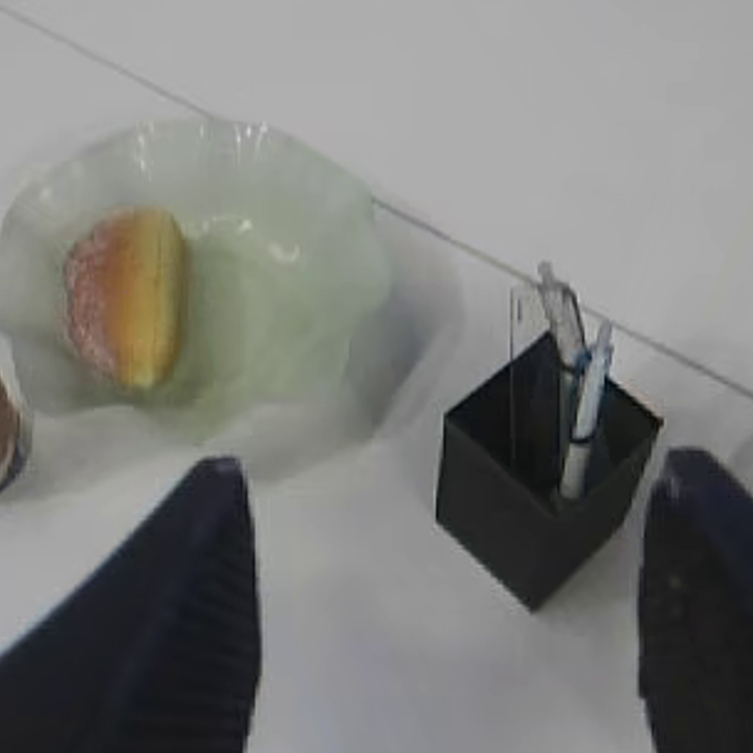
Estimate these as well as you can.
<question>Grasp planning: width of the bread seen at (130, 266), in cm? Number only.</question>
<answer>5.8</answer>
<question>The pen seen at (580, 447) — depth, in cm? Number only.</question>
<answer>57.1</answer>
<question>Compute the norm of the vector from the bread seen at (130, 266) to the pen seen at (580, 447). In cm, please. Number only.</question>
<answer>26.2</answer>
